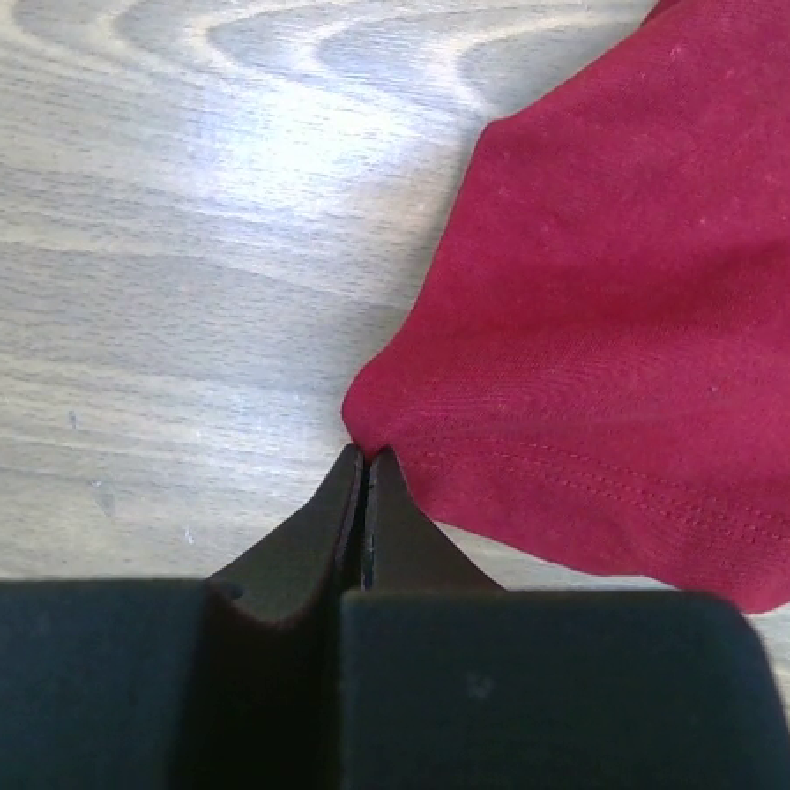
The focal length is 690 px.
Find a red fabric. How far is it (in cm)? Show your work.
Position in the image: (669, 365)
Endpoints: (650, 16), (650, 575)
Apparent span = 575 - 16 = 559 px
True span ≈ 14.2 cm
Depth = focal length * true span / apparent span = 690 * 14.2 / 559 = 17.5 cm
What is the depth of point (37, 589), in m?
0.033
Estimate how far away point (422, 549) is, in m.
0.089
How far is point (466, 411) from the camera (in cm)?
16.8
